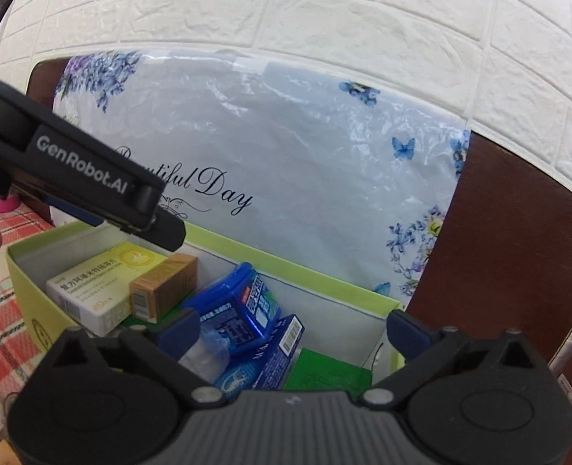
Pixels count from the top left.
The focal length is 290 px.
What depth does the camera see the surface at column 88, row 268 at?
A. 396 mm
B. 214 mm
B
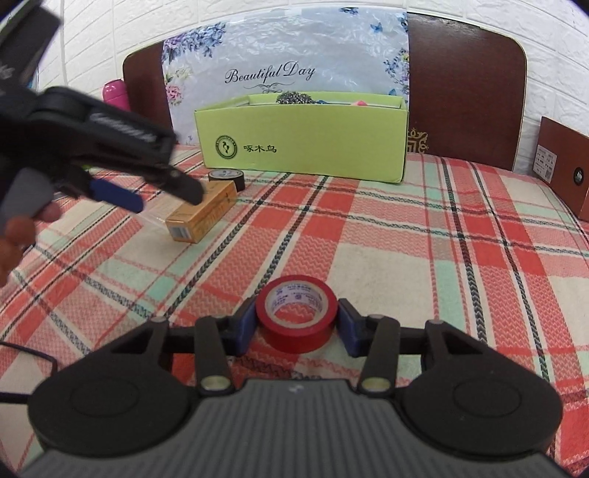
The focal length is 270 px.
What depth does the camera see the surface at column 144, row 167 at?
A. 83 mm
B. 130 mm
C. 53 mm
B
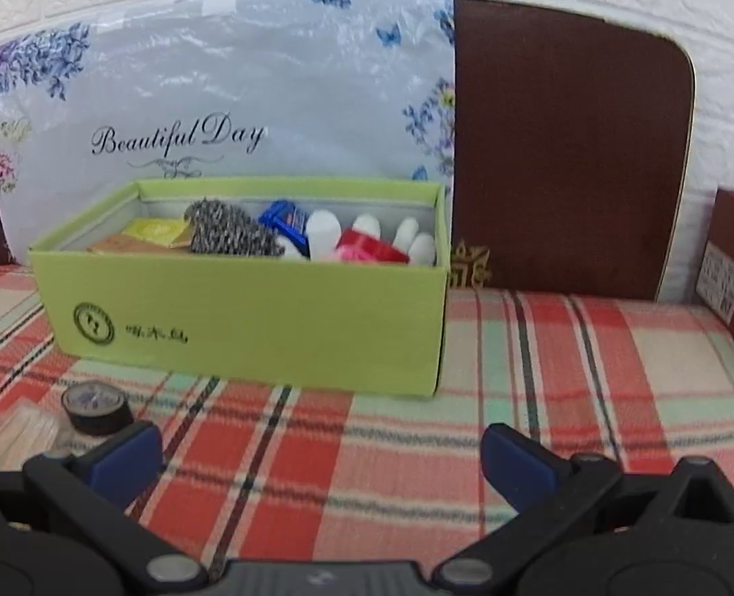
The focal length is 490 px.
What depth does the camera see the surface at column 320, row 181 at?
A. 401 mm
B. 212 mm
A
